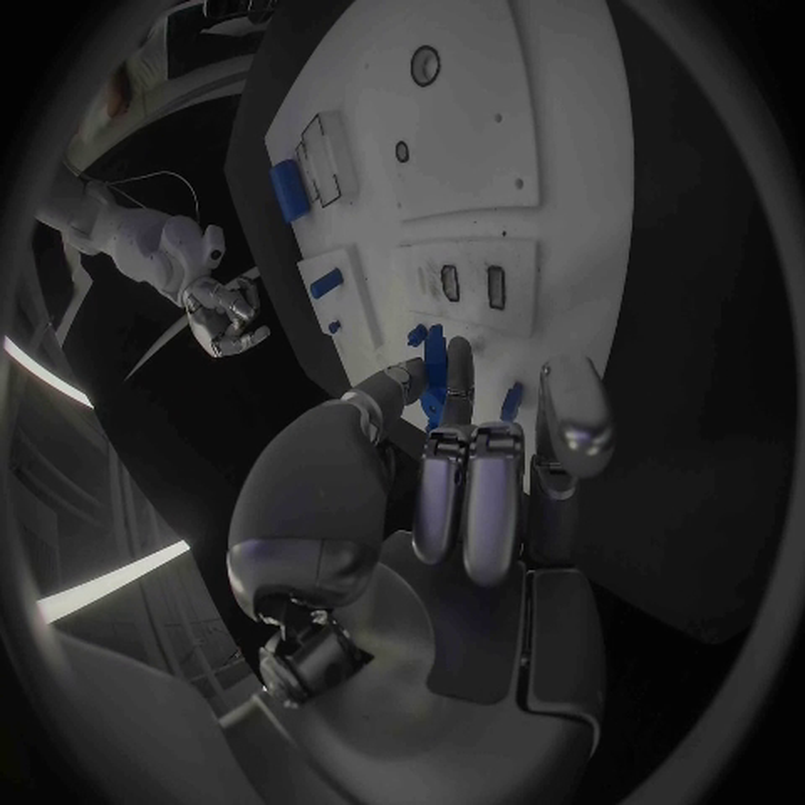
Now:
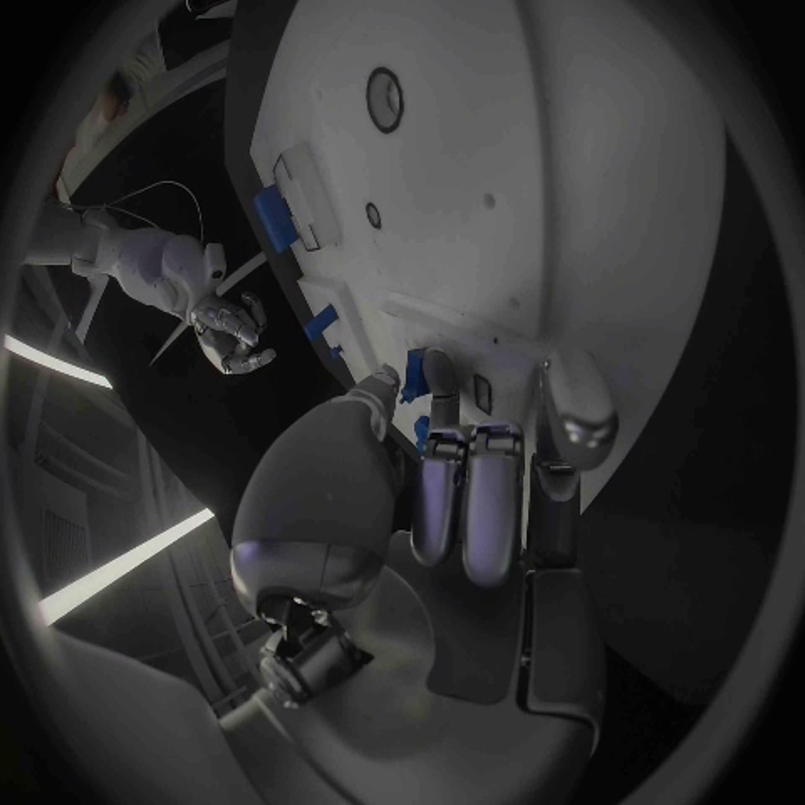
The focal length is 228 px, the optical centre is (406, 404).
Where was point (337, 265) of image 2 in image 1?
[348, 226]
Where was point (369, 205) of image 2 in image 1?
[400, 143]
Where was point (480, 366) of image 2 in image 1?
[494, 256]
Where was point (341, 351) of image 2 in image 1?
[337, 328]
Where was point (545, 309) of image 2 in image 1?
[542, 187]
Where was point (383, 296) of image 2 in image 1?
[396, 238]
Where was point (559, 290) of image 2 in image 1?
[549, 174]
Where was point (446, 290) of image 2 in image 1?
[465, 195]
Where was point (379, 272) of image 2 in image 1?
[400, 204]
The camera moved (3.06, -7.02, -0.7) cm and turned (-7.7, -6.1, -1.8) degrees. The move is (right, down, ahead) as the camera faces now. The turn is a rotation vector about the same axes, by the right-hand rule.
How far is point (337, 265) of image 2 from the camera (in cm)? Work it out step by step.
Match in image 1: (348, 226)
Lens distortion: too large to triangulate
Estimated depth ≈ 19.4 cm
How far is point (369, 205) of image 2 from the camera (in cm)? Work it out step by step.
Match in image 1: (400, 143)
Lens distortion: too large to triangulate
Estimated depth ≈ 10.3 cm
